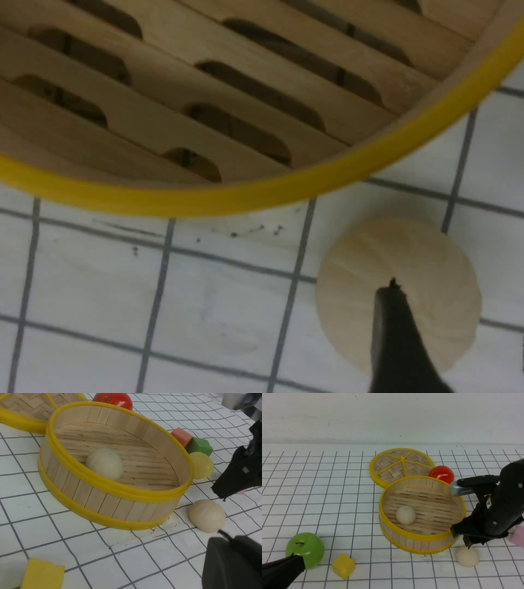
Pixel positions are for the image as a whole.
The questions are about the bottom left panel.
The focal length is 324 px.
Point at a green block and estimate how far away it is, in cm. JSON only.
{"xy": [200, 446], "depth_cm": 59.7}
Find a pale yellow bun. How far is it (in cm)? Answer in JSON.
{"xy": [201, 465], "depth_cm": 57.1}
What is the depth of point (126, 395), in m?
0.57
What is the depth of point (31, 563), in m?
0.29
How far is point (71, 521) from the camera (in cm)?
39.7
